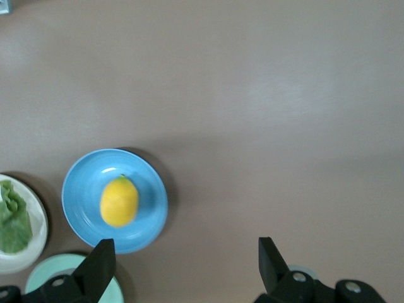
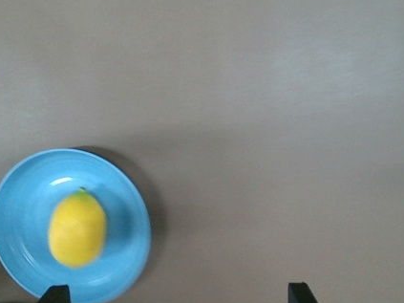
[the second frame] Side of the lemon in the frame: left.
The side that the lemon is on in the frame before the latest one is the left.
